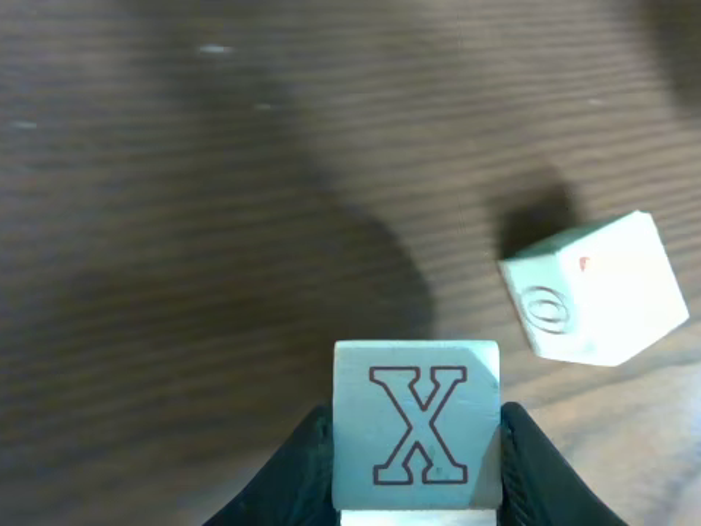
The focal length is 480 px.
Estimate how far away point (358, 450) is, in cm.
8.2
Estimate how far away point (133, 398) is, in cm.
10.4
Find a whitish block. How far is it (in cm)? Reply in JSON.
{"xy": [415, 387], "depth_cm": 8.4}
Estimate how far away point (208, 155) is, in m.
0.115
